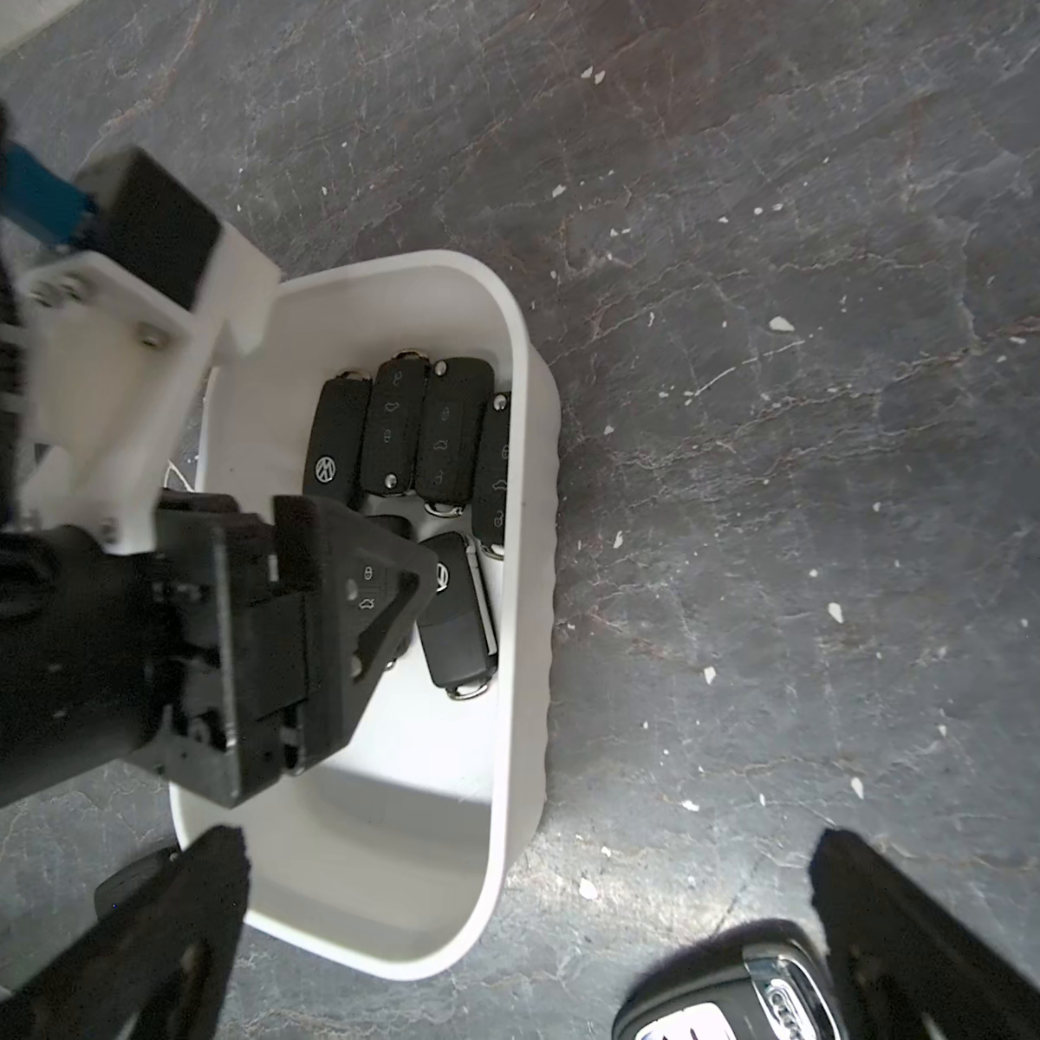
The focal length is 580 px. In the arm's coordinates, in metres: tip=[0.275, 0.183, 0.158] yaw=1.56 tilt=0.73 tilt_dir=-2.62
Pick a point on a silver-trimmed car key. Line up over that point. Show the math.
Silver-trimmed car key: pixel (727, 996)
Going straight down, the gripper lands at: (696, 716)
Offset right in the picture ≈ 0.010 m
Offset up in the picture ≈ -0.085 m
Picture right, in the arm's axes = (cos(yaw), sin(yaw)) = (cos(1.56), sin(1.56)) = (0.011, 1.000)
Picture up, in the arm's axes = (-sin(yaw), cos(yaw)) = (-1.000, 0.011)
Move = offset right × picture right + offset up × picture up = 0.010 × (0.011, 1.000) + (-0.085) × (-1.000, 0.011) = (0.085, 0.009) m
New position = tip + move = (0.275, 0.183) + (0.085, 0.009) = (0.360, 0.192) m
Distance to move = √(0.085² + 0.009²) = 0.085 m
Lined up before moving (within 0.02 m)? 0.085 ≥ 0.02, so no
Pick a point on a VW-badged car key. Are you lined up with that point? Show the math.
VW-badged car key: pixel (455, 622)
Going straight down, the gripper lands at: (696, 716)
Offset right in the picture ≈ -0.097 m
Offset up in the picture ≈ 0.033 m
Picture right, in the arm's axes = (cos(yaw), sin(yaw)) = (cos(1.56), sin(1.56)) = (0.011, 1.000)
Picture up, in the arm's axes = (-sin(yaw), cos(yaw)) = (-1.000, 0.011)
Move = offset right × picture right + offset up × picture up = -0.097 × (0.011, 1.000) + 0.033 × (-1.000, 0.011) = (-0.034, -0.097) m
New position = tip + move = (0.275, 0.183) + (-0.034, -0.097) = (0.241, 0.086) m
Distance to move = √((-0.034)² + (-0.097)²) = 0.103 m
Lined up (within 0.02 m)? 0.103 ≥ 0.02, so no
